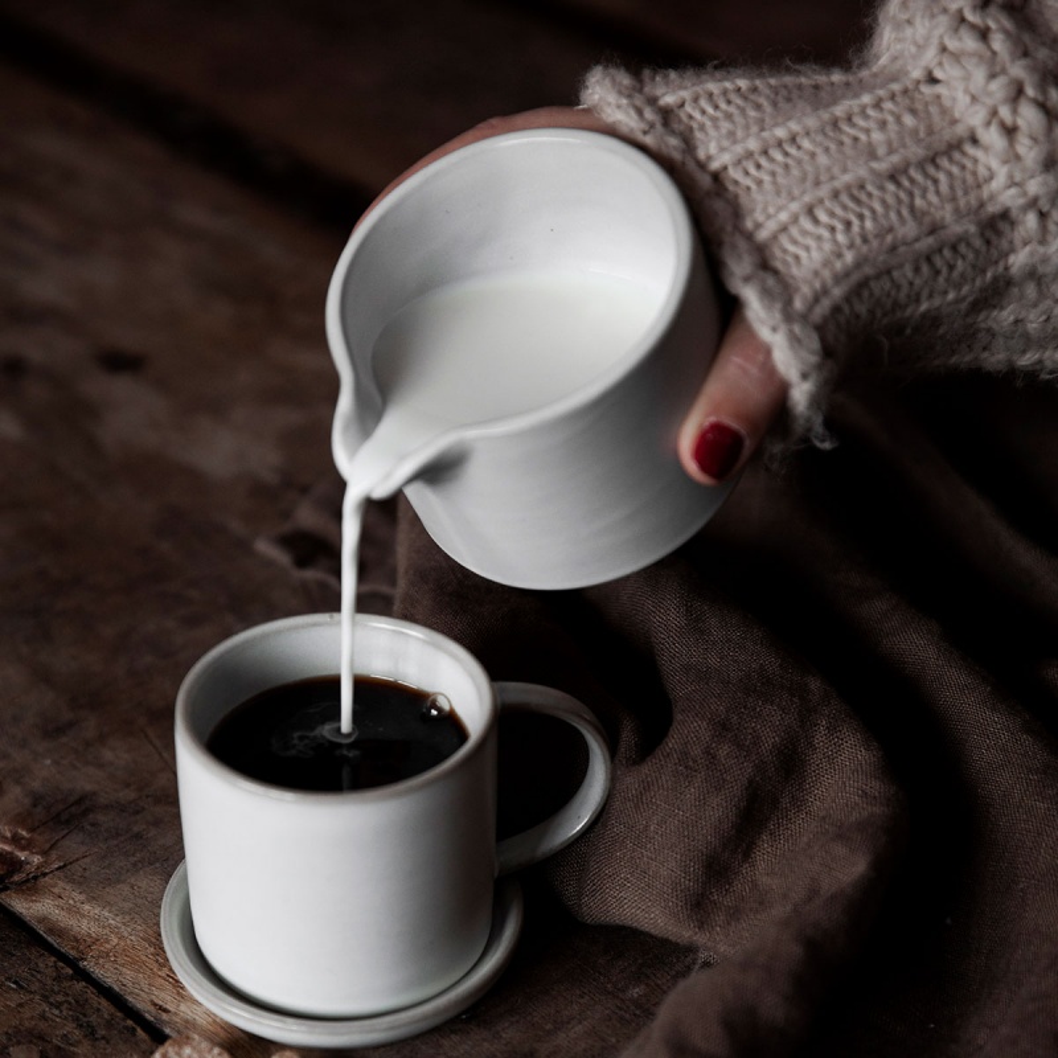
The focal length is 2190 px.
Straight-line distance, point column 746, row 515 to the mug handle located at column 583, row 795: 128 mm.
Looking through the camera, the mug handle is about 585 mm away.
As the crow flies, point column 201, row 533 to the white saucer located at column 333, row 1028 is 258 mm.
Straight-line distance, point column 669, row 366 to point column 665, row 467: 28 mm.
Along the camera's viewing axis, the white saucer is 539 mm out.
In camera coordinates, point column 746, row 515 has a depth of 674 mm.
